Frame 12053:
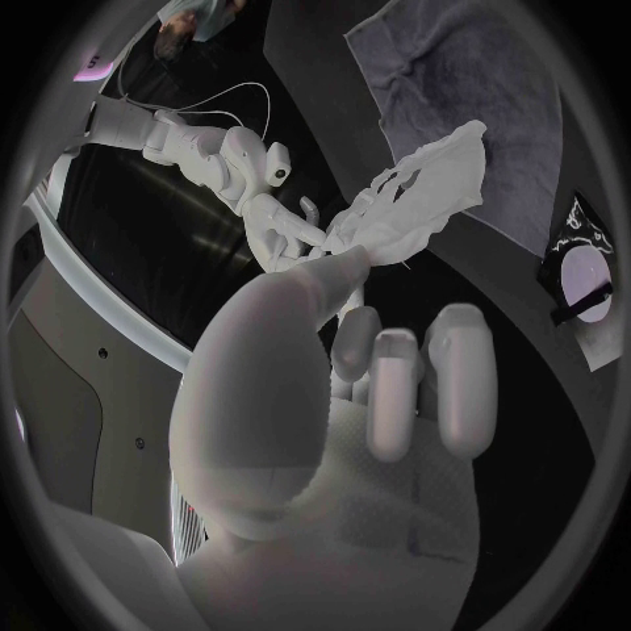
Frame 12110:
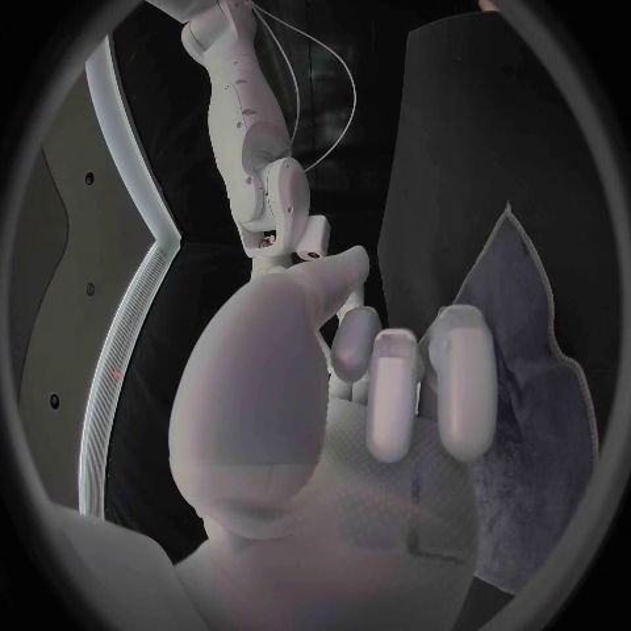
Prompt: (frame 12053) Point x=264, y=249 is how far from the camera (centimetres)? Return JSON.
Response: {"value_cm": 28}

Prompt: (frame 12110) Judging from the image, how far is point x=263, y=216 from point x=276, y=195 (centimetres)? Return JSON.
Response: {"value_cm": 3}

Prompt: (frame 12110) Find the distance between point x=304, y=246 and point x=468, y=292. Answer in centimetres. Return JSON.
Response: {"value_cm": 21}

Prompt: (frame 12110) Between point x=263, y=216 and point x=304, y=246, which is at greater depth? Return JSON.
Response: {"value": "point x=304, y=246"}

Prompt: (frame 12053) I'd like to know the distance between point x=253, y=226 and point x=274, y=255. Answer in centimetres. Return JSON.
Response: {"value_cm": 5}

